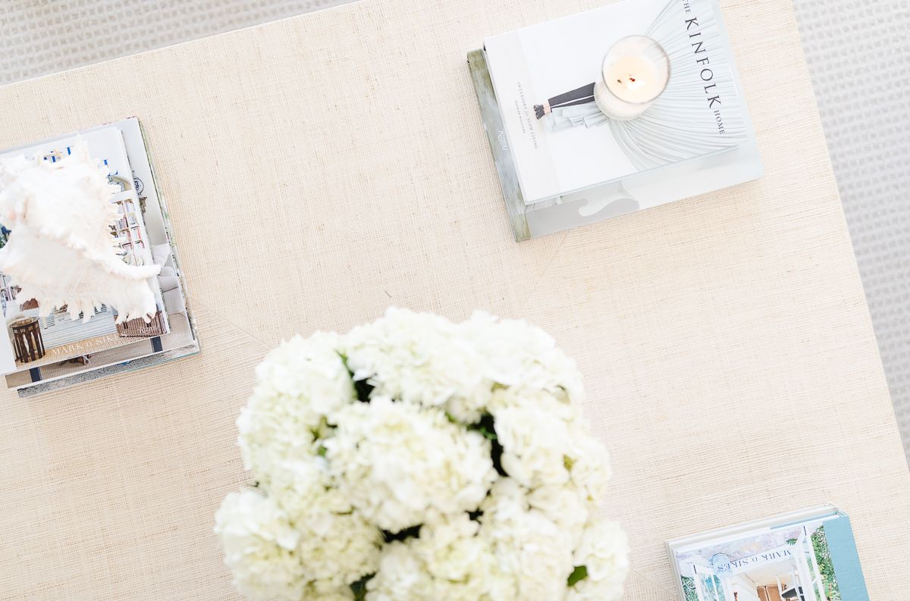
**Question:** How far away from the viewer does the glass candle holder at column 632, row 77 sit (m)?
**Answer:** ~1.18 m

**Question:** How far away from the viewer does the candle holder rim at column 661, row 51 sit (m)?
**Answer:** ~1.18 m

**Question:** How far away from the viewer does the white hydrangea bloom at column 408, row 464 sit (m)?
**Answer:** ~0.84 m

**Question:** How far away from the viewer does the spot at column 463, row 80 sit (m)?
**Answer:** ~1.25 m

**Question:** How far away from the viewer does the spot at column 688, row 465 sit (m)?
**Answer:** ~1.25 m

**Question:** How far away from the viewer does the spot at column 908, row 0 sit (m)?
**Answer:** ~1.59 m

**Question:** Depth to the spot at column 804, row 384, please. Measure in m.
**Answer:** ~1.26 m

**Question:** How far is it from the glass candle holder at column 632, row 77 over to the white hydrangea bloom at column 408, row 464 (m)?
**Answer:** ~0.58 m

